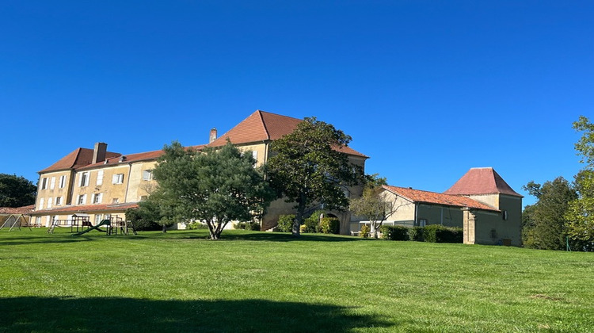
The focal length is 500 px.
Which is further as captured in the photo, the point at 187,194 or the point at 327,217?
the point at 327,217

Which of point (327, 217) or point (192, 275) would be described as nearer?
point (192, 275)

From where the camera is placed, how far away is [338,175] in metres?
33.7

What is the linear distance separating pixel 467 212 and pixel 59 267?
25.6m

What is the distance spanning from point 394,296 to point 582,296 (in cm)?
364

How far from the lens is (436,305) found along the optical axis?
27.8ft

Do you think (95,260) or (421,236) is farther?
(421,236)

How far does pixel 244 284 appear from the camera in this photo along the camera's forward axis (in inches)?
433

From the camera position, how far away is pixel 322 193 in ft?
107

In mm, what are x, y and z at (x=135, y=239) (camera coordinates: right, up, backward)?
(-9707, -4364, -30375)

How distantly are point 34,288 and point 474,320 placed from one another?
26.9 ft

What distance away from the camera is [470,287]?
10859mm

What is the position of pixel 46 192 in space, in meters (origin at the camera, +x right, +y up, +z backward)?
(-33.21, -3.41, -66.81)

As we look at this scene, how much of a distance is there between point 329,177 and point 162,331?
27.7 m

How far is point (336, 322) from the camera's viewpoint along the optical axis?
7.04m

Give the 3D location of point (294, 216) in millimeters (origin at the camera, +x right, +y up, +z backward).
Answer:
(-226, -4027, -41031)

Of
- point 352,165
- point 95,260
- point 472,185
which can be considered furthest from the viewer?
point 472,185

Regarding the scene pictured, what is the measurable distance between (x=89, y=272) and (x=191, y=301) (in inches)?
219

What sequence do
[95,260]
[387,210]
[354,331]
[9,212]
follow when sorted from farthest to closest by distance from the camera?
[9,212]
[387,210]
[95,260]
[354,331]

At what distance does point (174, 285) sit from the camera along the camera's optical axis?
34.9 feet

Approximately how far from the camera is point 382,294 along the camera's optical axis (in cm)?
968

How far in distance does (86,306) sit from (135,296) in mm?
1089

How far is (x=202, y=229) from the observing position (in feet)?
143
